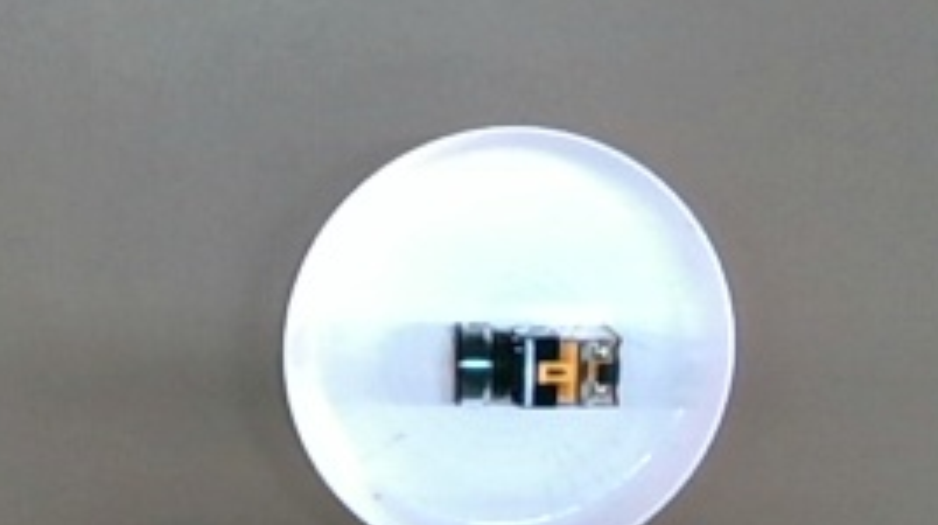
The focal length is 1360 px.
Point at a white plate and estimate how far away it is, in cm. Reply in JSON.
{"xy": [491, 225], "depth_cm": 56.3}
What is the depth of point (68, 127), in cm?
55.8
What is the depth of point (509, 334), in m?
0.553
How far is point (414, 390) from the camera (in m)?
0.577
